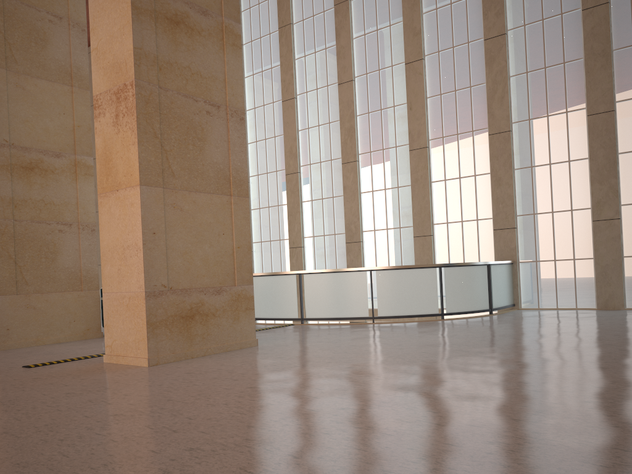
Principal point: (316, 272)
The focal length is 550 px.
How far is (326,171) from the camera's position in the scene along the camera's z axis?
24794 mm

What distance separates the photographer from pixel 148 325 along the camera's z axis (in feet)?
34.8

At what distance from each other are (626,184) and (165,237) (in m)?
14.8

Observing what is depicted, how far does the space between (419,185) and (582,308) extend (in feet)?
24.8

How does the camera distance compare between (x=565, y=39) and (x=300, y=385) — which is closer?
(x=300, y=385)

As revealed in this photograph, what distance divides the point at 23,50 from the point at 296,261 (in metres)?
14.0

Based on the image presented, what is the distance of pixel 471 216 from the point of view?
20.8m

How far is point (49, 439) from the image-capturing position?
5.86 m

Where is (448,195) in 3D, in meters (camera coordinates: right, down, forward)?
(5.16, -3.00, 21.29)

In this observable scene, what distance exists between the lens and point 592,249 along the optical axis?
18.3m

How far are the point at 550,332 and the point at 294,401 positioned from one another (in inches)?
316

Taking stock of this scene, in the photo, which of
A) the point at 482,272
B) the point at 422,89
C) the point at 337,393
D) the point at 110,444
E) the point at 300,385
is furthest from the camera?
the point at 422,89

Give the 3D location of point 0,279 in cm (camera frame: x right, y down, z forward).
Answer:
(-848, 17, 1470)

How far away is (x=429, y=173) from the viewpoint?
21.7 metres

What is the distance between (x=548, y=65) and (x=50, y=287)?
17.8m

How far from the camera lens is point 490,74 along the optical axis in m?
20.0

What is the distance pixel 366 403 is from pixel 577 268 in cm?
1451

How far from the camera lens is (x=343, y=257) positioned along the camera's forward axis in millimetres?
24366

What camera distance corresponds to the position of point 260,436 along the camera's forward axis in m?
5.60

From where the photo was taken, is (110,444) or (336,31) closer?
(110,444)

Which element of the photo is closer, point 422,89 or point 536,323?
point 536,323

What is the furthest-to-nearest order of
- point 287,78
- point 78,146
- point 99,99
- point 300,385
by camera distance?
point 287,78 → point 78,146 → point 99,99 → point 300,385

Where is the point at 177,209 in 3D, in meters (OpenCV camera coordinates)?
(-2.87, -1.31, 11.32)
